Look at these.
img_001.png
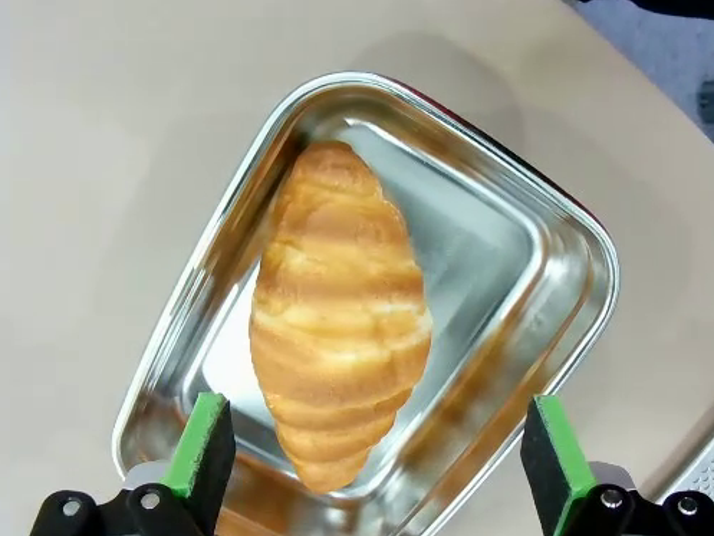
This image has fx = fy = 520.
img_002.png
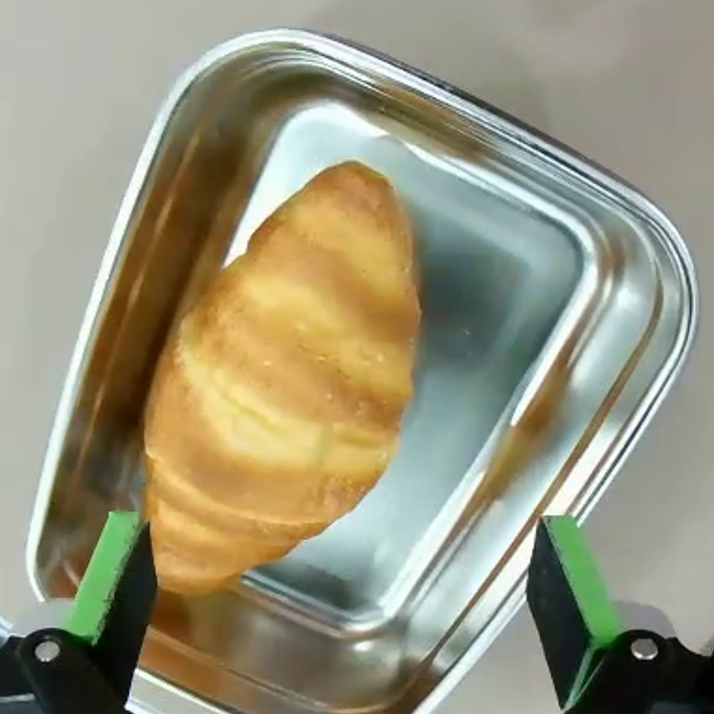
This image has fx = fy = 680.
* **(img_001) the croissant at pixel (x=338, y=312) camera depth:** 173 mm
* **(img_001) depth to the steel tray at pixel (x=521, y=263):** 211 mm
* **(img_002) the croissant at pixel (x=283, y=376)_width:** 68 mm
